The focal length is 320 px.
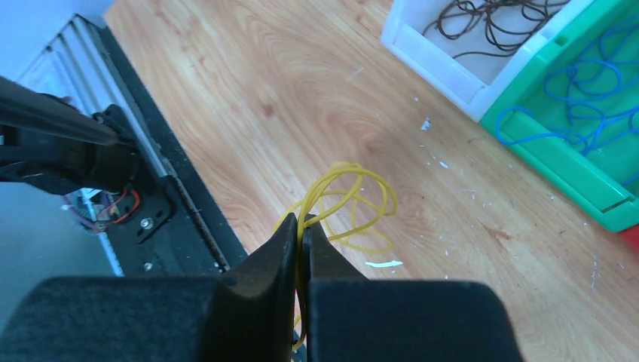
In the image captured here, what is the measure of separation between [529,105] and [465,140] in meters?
0.058

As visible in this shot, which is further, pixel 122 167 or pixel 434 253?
pixel 122 167

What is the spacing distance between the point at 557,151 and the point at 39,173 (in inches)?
17.19

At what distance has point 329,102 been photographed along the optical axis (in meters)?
0.348

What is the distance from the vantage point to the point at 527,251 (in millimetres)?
264

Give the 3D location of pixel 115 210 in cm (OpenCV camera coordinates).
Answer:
(-26.2, 4.0, 41.9)

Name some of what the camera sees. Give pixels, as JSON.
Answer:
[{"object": "yellow cable", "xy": [354, 197]}]

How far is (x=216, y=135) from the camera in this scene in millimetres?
392

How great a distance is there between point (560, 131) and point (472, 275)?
0.462ft

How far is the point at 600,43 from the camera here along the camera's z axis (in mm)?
266

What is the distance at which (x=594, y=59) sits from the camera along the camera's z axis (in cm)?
26.5

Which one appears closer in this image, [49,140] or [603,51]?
[603,51]

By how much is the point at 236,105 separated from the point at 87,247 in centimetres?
28.2

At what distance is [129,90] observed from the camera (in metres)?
0.480

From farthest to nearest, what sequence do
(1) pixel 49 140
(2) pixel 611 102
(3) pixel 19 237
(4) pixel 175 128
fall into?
(3) pixel 19 237
(4) pixel 175 128
(1) pixel 49 140
(2) pixel 611 102

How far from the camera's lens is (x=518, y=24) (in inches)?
11.30

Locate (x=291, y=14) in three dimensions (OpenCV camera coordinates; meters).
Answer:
(-0.029, -0.196, 0.384)

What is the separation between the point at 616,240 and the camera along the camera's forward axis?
245 mm
